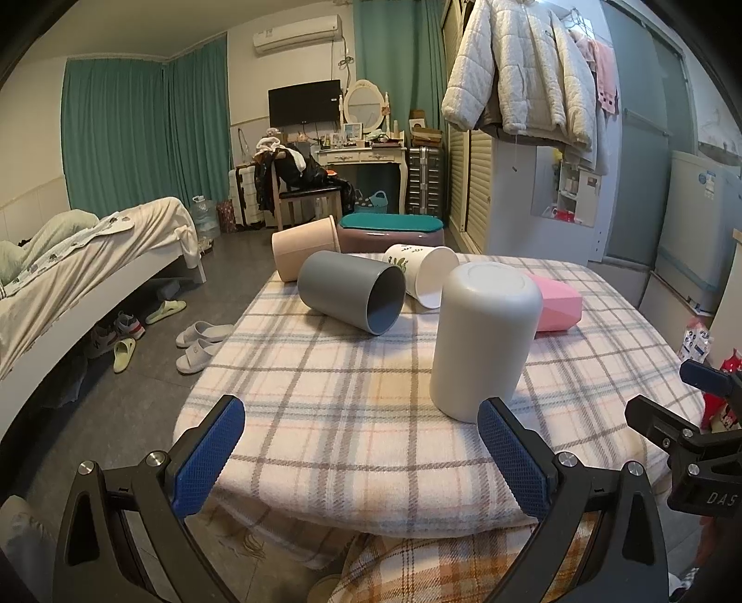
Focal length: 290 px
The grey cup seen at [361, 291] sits 25.7 centimeters from the camera.
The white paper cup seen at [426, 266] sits 30.2 centimeters from the camera.
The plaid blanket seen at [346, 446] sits 18.3 centimeters from the camera.
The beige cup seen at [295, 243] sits 36.2 centimeters from the camera.
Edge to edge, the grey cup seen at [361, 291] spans 6.5 centimeters.
